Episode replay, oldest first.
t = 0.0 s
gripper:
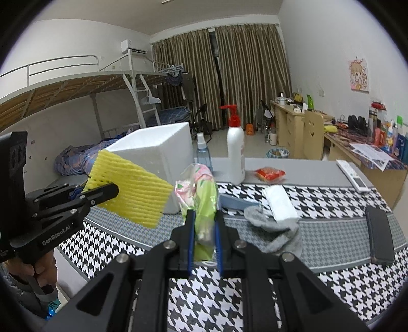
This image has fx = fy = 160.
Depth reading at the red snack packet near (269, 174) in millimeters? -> Approx. 380 millimetres.
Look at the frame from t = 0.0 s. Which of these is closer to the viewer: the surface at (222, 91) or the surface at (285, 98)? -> The surface at (285, 98).
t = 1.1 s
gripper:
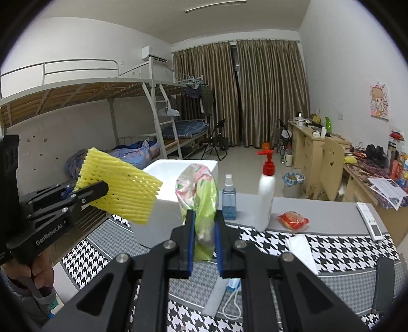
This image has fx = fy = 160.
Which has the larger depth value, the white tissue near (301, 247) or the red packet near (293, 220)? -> The red packet.
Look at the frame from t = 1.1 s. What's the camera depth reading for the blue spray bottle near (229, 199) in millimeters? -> Approx. 392 millimetres.
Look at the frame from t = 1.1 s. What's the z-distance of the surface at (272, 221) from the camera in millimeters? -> Approx. 381 millimetres.
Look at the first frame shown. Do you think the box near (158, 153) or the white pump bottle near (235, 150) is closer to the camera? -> The box.
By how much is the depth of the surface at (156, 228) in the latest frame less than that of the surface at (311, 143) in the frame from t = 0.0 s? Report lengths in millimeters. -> 711 millimetres.
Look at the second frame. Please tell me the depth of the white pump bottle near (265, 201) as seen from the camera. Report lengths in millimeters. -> Approx. 318 millimetres.
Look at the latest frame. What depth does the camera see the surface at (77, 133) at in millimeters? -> Approx. 1640 millimetres.
